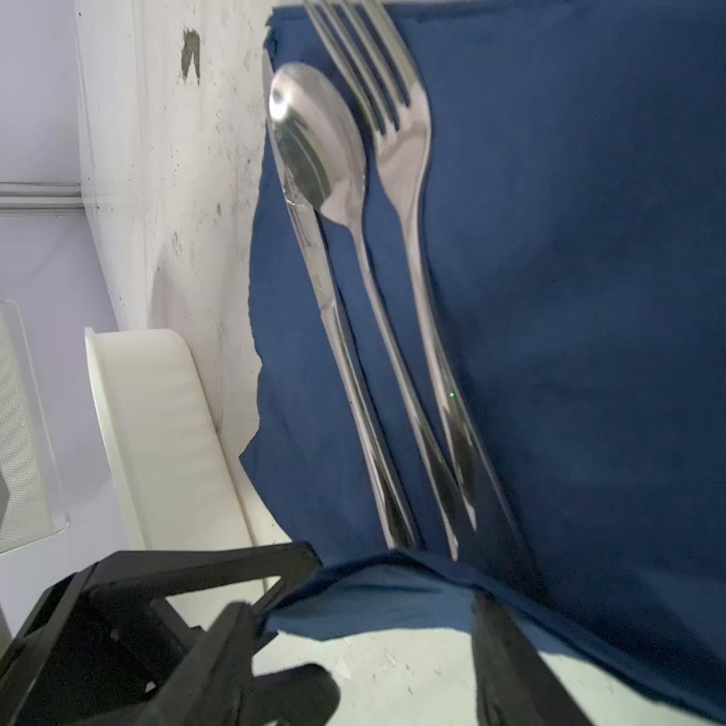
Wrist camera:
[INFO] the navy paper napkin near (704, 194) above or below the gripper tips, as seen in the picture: above
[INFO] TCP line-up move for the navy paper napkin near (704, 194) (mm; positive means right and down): 55, -80
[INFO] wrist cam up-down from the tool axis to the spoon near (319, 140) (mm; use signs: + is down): -87
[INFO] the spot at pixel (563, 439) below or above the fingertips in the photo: above
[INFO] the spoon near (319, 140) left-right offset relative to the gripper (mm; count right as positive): -9
